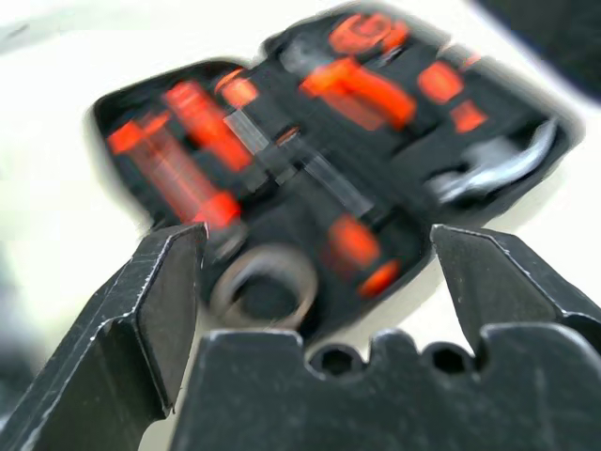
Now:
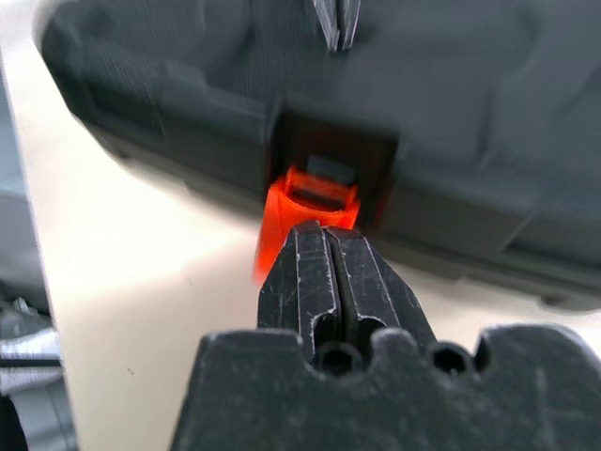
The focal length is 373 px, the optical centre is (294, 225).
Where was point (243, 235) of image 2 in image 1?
hidden
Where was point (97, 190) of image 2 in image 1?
[40, 243]
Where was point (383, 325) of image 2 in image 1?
on the gripper
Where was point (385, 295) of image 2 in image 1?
on the gripper
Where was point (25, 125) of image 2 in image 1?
out of view
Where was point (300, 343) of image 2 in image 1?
on the gripper
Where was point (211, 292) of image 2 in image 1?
hidden
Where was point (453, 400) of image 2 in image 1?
on the gripper
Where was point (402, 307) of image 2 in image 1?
on the gripper
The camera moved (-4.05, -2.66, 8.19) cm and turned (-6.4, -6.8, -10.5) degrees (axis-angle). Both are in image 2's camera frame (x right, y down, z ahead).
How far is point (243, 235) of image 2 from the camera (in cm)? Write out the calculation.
In image 1: hidden, so can't triangulate
Estimated depth ≈ 15.5 cm
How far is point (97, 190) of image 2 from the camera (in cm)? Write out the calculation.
In image 1: (40, 243)
Lens distortion: small
With the camera's turn undone = (40, 243) rotated by (6.4, 6.8, 10.5) degrees = (103, 162)
Disparity in y = 162 - 190 = -28 px
Pixels from centre = 162 - 225 = -63 px
Depth = (focal length * move down - pixels from centre * move ahead) / disparity = (373 * (-2.66) - (-63) * 8.19) / (-28) = (-992.18 - (-515.97)) / (-28) = -476.21 / (-28) = 17.0 cm
